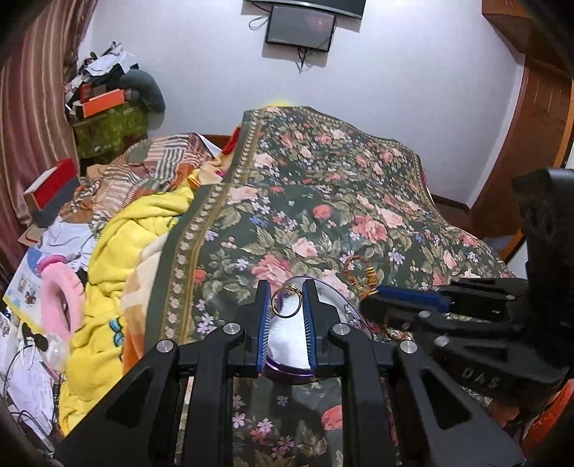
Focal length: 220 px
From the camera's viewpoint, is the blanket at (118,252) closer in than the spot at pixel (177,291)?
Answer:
no
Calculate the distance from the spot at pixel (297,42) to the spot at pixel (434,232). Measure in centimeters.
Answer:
132.8 cm
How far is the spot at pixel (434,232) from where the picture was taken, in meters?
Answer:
0.345 m
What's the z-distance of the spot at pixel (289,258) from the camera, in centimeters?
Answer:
27.0 cm
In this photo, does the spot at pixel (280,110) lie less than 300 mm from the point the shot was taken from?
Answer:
no
